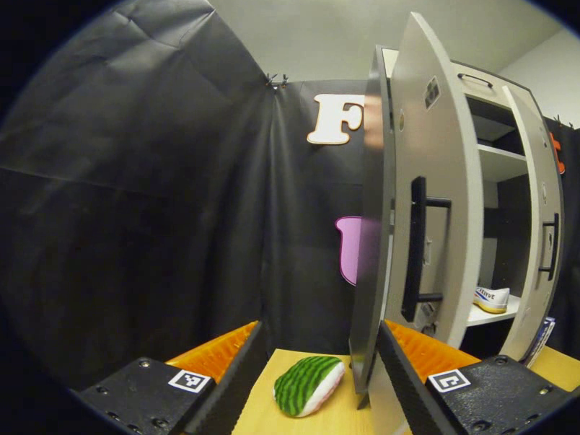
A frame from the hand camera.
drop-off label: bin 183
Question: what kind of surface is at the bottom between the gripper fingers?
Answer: a light wooden-looking tabletop

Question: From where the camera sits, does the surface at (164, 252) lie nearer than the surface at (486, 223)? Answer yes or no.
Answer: Yes.

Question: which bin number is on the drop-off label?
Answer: the drop-off label says bin 183.

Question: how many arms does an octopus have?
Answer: an octopus has eight arms.

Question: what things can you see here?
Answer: there's a green striped plush-looking thing, a cabinet with open doors, a white shoe on a shelf, some big letters on a black backdrop, and the gripper's orange fingers.

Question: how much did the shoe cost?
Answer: i can't tell what the shoe cost from a photo.

